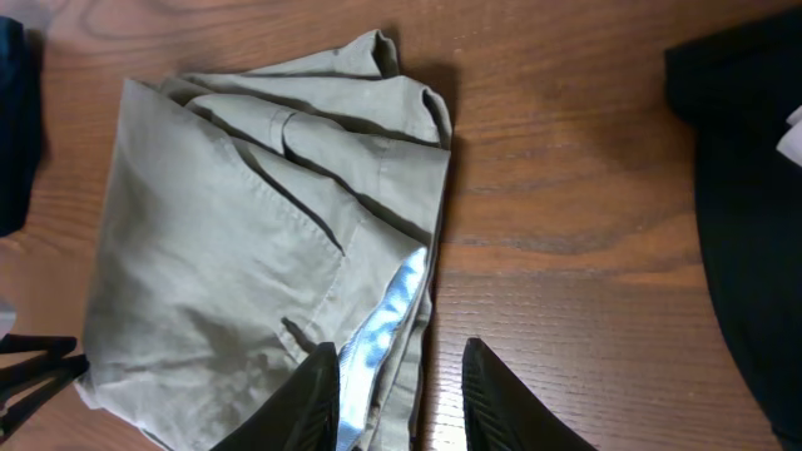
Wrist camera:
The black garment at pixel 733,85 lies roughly 18.4 centimeters from the fingertips.
